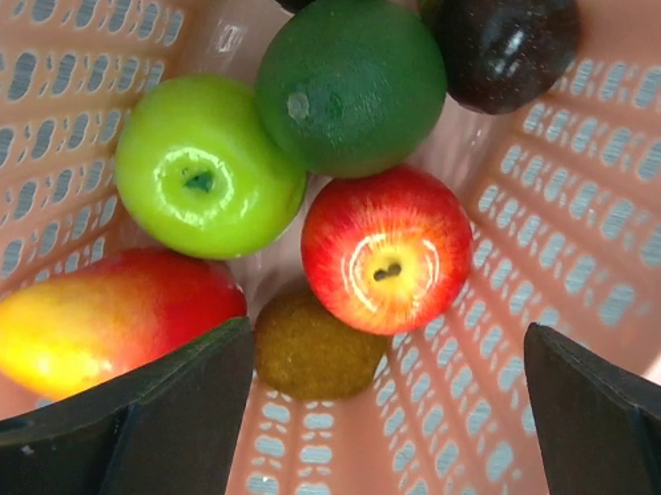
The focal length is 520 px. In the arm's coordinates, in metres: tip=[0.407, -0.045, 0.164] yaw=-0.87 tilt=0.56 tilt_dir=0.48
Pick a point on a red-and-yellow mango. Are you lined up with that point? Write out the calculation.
Red-and-yellow mango: pixel (96, 321)
Spot straight below the gripper: (366, 255)
Error right in the image ~ -0.096 m
Error up in the image ~ -0.011 m
Image right, in the arm's axes = (cos(yaw), sin(yaw)) = (cos(-0.87), sin(-0.87)) = (0.645, -0.764)
Image up, in the arm's axes = (-sin(yaw), cos(yaw)) = (0.764, 0.645)
Move = error right * image right + error up * image up = -0.096 * (0.645, -0.764) + (-0.011) * (0.764, 0.645) = (-0.070, 0.066) m
New position = tip + move = (0.407, -0.045) + (-0.070, 0.066) = (0.337, 0.021) m
Length of the move = sqrt((-0.070)**2 + 0.066**2) = 0.096 m
Lined up (within 0.02 m)? 0.096 >= 0.02, so no
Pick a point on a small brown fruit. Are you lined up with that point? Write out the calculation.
Small brown fruit: pixel (319, 346)
Spot straight below the gripper: (366, 255)
Error right in the image ~ -0.021 m
Error up in the image ~ -0.056 m
Image right, in the arm's axes = (cos(yaw), sin(yaw)) = (cos(-0.87), sin(-0.87)) = (0.645, -0.764)
Image up, in the arm's axes = (-sin(yaw), cos(yaw)) = (0.764, 0.645)
Move = error right * image right + error up * image up = -0.021 * (0.645, -0.764) + (-0.056) * (0.764, 0.645) = (-0.056, -0.020) m
New position = tip + move = (0.407, -0.045) + (-0.056, -0.020) = (0.351, -0.065) m
Length of the move = sqrt((-0.056)**2 + (-0.020)**2) = 0.059 m
Lined up (within 0.02 m)? 0.059 >= 0.02, so no
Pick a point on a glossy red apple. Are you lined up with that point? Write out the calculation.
Glossy red apple: pixel (386, 250)
Spot straight below the gripper: (366, 255)
Error right in the image ~ 0.008 m
Error up in the image ~ 0.002 m
Image right, in the arm's axes = (cos(yaw), sin(yaw)) = (cos(-0.87), sin(-0.87)) = (0.645, -0.764)
Image up, in the arm's axes = (-sin(yaw), cos(yaw)) = (0.764, 0.645)
Move = error right * image right + error up * image up = 0.008 * (0.645, -0.764) + 0.002 * (0.764, 0.645) = (0.007, -0.005) m
New position = tip + move = (0.407, -0.045) + (0.007, -0.005) = (0.414, -0.050) m
Length of the move = sqrt(0.007**2 + (-0.005)**2) = 0.009 m
Lined up (within 0.02 m)? 0.009 < 0.02, so yes
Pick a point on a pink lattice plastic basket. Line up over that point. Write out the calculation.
Pink lattice plastic basket: pixel (608, 176)
Spot straight below the gripper: (366, 255)
Error right in the image ~ 0.085 m
Error up in the image ~ 0.037 m
Image right, in the arm's axes = (cos(yaw), sin(yaw)) = (cos(-0.87), sin(-0.87)) = (0.645, -0.764)
Image up, in the arm's axes = (-sin(yaw), cos(yaw)) = (0.764, 0.645)
Move = error right * image right + error up * image up = 0.085 * (0.645, -0.764) + 0.037 * (0.764, 0.645) = (0.083, -0.041) m
New position = tip + move = (0.407, -0.045) + (0.083, -0.041) = (0.490, -0.086) m
Length of the move = sqrt(0.083**2 + (-0.041)**2) = 0.093 m
Lined up before the move (within 0.02 m)? 0.093 >= 0.02, so no
